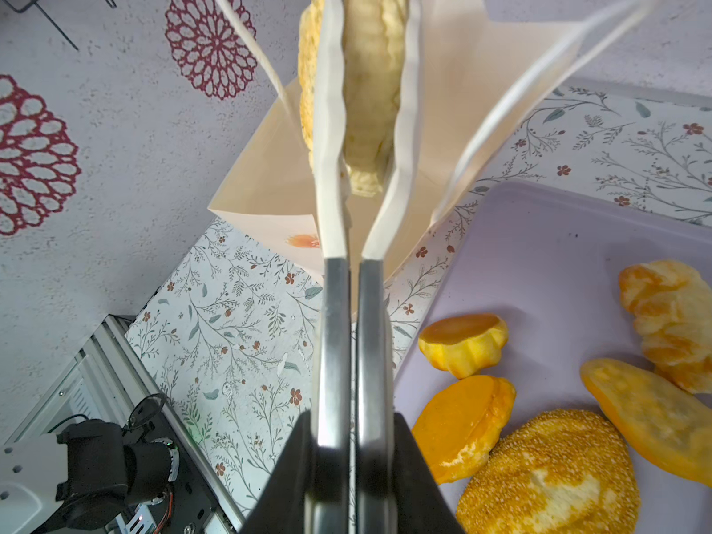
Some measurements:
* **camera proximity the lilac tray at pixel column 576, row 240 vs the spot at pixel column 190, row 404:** The lilac tray at pixel column 576, row 240
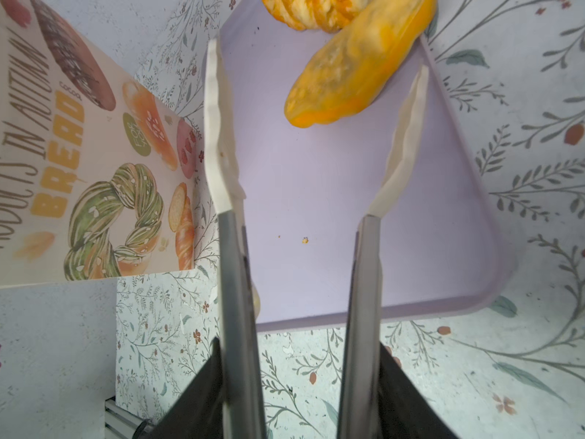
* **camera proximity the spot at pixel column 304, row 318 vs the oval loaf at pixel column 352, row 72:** The oval loaf at pixel column 352, row 72
